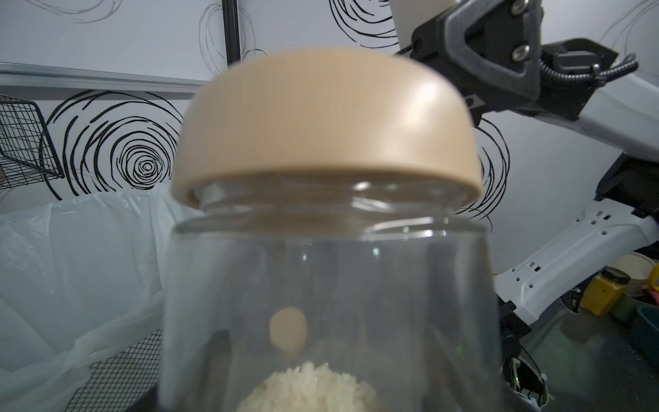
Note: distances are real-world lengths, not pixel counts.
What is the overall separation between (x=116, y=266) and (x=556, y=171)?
861 mm

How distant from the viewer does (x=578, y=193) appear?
52.6cm

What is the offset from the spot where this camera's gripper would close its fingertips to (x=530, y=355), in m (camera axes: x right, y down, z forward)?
(0.390, 0.213, 0.344)

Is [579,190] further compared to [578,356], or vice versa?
[579,190]

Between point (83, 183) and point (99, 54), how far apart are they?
239 millimetres

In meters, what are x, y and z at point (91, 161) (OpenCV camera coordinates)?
(-0.481, -0.090, 0.466)

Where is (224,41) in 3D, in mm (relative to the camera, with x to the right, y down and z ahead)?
(-309, -472, 691)

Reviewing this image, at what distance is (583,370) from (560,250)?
0.896 feet

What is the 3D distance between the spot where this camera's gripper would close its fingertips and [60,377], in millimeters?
142

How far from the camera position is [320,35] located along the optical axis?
0.618 metres

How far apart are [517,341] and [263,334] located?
18.44 inches

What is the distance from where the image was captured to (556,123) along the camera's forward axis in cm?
24.6

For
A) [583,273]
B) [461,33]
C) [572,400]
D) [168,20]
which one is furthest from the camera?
[168,20]

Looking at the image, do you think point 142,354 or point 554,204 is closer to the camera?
point 142,354

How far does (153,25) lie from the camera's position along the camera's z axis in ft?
1.696

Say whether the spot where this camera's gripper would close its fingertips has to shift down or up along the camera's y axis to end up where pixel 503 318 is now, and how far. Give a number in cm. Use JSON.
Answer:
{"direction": "down", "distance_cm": 10.9}

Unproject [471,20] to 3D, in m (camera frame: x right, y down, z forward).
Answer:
(0.066, -0.081, 0.105)

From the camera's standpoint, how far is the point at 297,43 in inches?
25.51

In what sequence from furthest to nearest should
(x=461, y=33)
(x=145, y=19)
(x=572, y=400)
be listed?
(x=145, y=19), (x=572, y=400), (x=461, y=33)

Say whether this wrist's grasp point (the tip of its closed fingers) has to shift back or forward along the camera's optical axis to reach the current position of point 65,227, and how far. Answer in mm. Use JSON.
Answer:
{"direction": "forward", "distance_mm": 180}

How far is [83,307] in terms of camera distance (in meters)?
0.287

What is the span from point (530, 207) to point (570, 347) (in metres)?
0.287

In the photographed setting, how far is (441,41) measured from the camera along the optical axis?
0.101 metres

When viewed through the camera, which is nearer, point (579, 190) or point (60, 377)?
point (60, 377)

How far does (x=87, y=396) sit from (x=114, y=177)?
1.753ft

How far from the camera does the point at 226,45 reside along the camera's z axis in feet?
2.289

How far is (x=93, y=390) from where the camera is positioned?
12.8 centimetres
